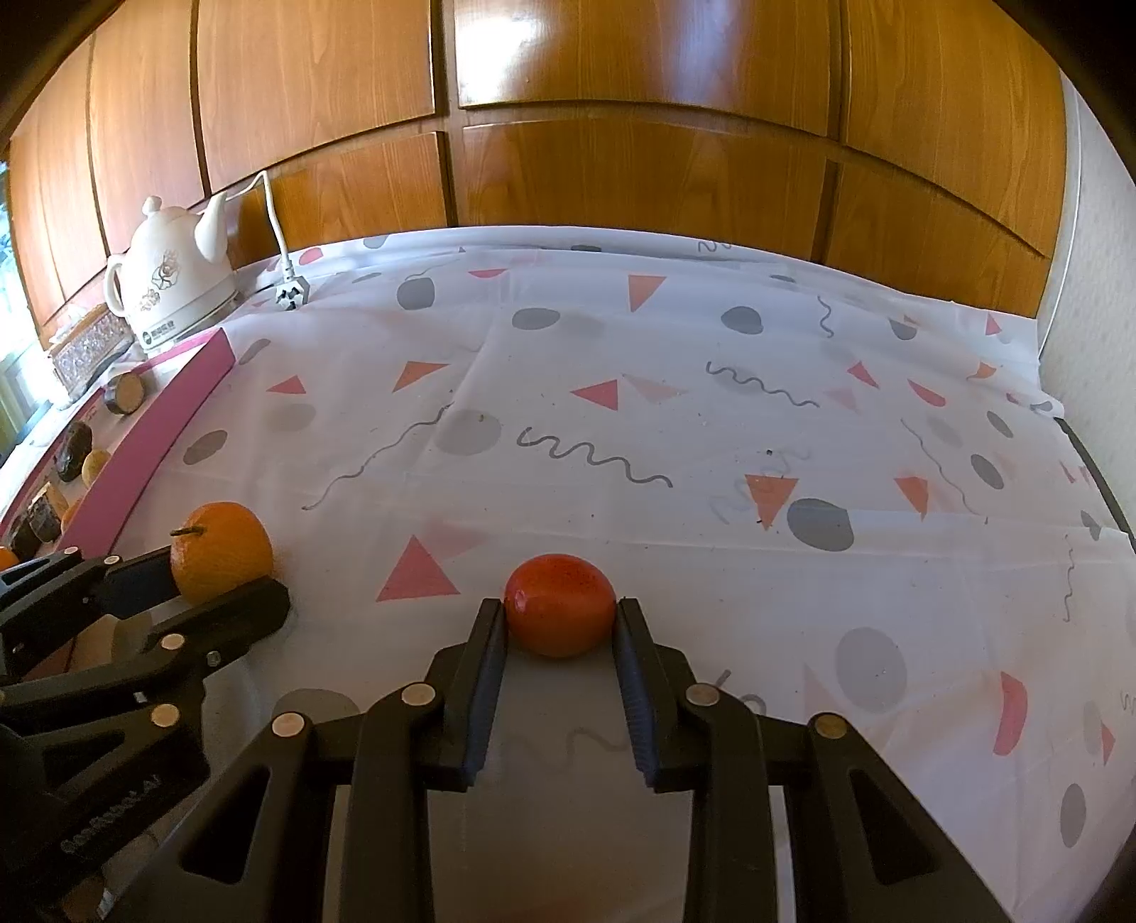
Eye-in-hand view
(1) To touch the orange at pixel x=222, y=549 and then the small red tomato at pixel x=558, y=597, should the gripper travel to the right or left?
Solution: Right
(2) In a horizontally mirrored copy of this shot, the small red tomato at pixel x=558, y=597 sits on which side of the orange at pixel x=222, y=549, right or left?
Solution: Left
